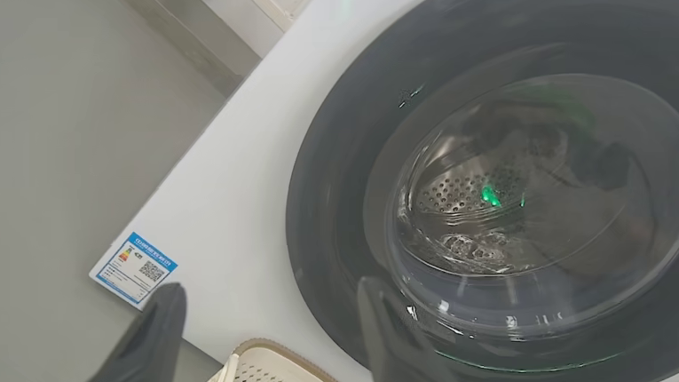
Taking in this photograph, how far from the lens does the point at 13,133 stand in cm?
57.8

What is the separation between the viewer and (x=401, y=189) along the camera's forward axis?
1.462ft

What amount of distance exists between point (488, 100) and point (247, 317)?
36.5 centimetres

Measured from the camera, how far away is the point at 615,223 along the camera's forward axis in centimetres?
48.2

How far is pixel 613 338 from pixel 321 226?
340 millimetres

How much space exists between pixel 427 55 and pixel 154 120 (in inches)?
24.30

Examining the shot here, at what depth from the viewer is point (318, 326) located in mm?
542

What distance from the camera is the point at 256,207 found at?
1.484 feet

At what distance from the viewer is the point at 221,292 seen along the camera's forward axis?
0.517m

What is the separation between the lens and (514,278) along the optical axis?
0.537 meters

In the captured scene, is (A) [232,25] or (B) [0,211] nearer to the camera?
(B) [0,211]

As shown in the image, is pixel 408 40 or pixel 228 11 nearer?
pixel 408 40

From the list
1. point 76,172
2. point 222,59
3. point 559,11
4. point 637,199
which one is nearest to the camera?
point 559,11

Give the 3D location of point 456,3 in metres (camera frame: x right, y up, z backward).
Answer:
(0.082, 0.133, -0.331)

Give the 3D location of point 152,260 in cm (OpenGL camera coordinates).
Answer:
(-22.0, -8.2, -49.4)

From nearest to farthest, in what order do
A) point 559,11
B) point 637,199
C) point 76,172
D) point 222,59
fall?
point 559,11 → point 637,199 → point 76,172 → point 222,59

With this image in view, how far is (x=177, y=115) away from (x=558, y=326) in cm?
72.7

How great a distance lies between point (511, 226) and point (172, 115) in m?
0.647

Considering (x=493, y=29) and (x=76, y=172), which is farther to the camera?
(x=76, y=172)

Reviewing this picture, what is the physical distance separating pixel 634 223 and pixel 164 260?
50.1 centimetres

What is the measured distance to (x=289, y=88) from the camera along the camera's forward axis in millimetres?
393

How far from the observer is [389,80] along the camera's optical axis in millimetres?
356

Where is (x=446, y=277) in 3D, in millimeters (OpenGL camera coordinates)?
(124, -102, -533)
